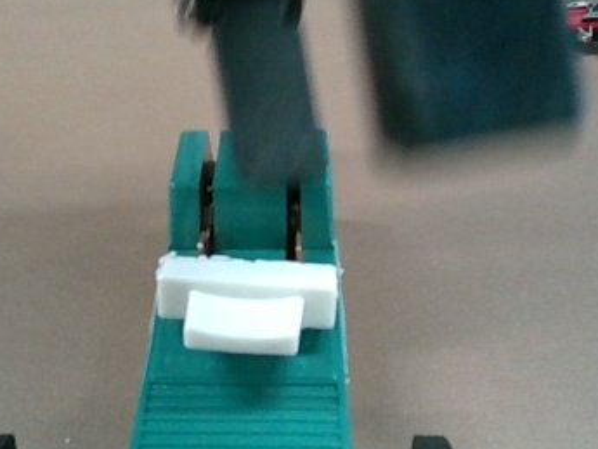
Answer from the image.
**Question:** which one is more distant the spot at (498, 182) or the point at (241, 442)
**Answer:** the spot at (498, 182)

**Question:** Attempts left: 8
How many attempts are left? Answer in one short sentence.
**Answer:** There are 8 attempts left.

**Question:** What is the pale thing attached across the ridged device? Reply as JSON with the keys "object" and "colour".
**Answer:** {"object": "block-like piece", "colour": "white"}

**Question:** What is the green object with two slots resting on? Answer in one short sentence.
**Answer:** It is resting on a plain brownish surface.

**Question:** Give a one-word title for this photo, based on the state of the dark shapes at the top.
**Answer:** Blurred

